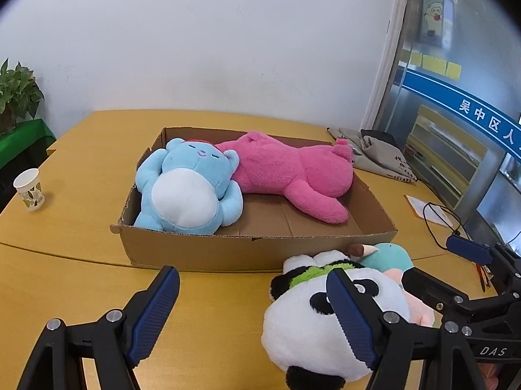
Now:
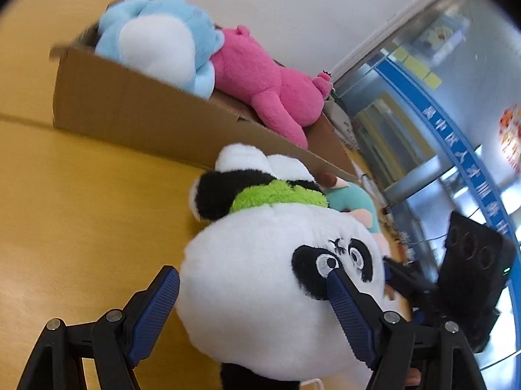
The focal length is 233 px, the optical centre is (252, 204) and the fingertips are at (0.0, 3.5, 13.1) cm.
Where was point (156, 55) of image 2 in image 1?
[180, 208]
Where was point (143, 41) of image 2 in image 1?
[168, 200]
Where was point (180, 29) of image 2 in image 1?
[192, 176]
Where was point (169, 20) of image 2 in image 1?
[181, 172]
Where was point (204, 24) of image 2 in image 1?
[211, 160]
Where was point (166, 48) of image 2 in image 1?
[185, 200]
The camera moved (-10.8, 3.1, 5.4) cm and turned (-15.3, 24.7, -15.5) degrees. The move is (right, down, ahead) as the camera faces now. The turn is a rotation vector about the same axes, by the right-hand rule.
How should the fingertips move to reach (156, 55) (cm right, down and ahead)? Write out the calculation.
In image 1: (180, 208)
Lens distortion: too large to triangulate
Depth ≈ 17.2 cm
Right of the camera ≈ -9.1 cm
Down from the camera ≈ -14.1 cm
From the fingertips = (right, down, depth) - fingertips = (-9.1, -14.1, 17.2) - (0.0, 3.5, 13.1) = (-9.1, -17.6, 4.1) cm
Between the fingers? no
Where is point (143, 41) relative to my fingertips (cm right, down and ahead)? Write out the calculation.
In image 1: (168, 200)
Lens distortion: too large to triangulate
Depth ≈ 15.9 cm
Right of the camera ≈ -10.1 cm
Down from the camera ≈ -15.3 cm
From the fingertips = (right, down, depth) - fingertips = (-10.1, -15.3, 15.9) - (0.0, 3.5, 13.1) = (-10.1, -18.8, 2.8) cm
Between the fingers? no
